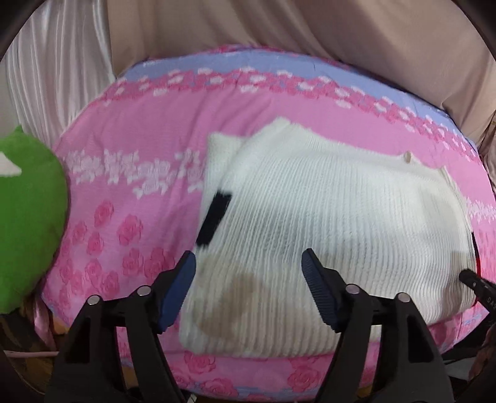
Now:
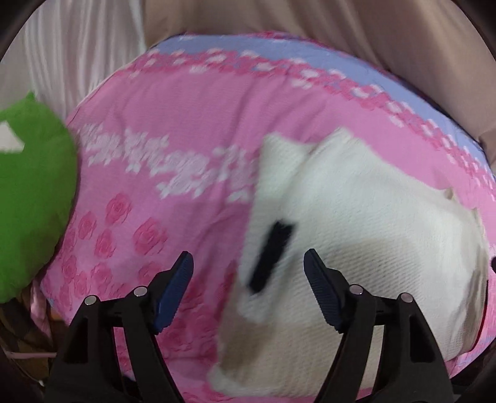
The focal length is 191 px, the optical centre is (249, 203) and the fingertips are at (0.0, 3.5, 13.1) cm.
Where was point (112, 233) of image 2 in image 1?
[99, 234]
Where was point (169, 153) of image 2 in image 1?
[140, 164]
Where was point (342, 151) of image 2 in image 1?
[277, 136]
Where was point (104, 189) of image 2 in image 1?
[91, 201]
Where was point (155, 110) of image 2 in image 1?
[126, 132]
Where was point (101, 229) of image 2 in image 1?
[91, 232]
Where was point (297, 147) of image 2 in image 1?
[234, 139]
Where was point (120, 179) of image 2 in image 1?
[103, 190]
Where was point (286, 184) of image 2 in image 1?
[224, 169]
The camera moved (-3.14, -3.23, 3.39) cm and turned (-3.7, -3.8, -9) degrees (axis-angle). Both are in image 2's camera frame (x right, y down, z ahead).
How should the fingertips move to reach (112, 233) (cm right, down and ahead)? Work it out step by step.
Match in image 1: (99, 234)
Lens distortion: too large to triangulate
Depth by eye ≈ 13.9 cm
Right of the camera ≈ -12.5 cm
Down from the camera ≈ 2.7 cm
Offset = (right, down, depth) - fingertips = (-12.5, 2.7, 13.9) - (0.0, 3.5, 13.1) = (-12.5, -0.8, 0.8) cm
Between the fingers? no
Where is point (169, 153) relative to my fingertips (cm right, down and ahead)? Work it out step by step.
Match in image 1: (140, 164)
Lens distortion: too large to triangulate
Depth by eye ≈ 18.7 cm
Right of the camera ≈ -8.6 cm
Down from the camera ≈ -5.4 cm
Offset = (right, down, depth) - fingertips = (-8.6, -5.4, 18.7) - (0.0, 3.5, 13.1) = (-8.6, -8.9, 5.6) cm
Between the fingers? no
